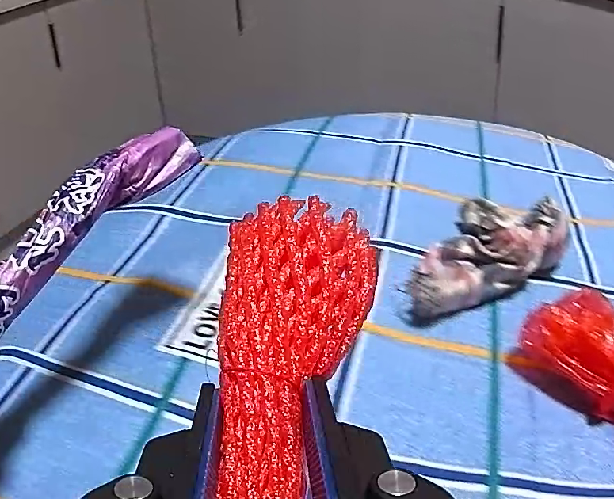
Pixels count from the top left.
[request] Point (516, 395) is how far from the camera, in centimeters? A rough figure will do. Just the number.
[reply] 23
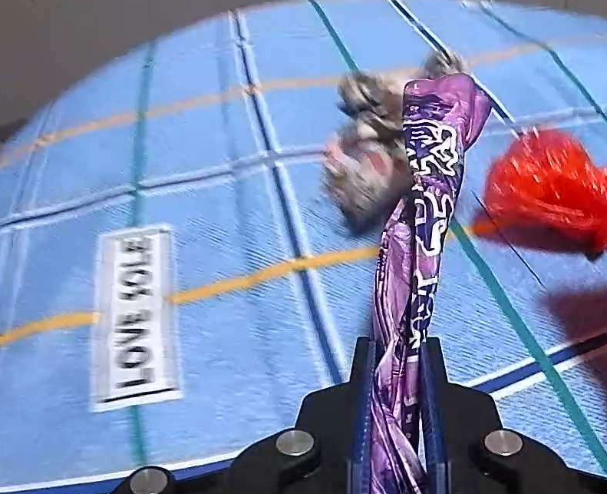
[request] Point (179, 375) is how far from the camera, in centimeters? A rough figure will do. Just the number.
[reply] 18
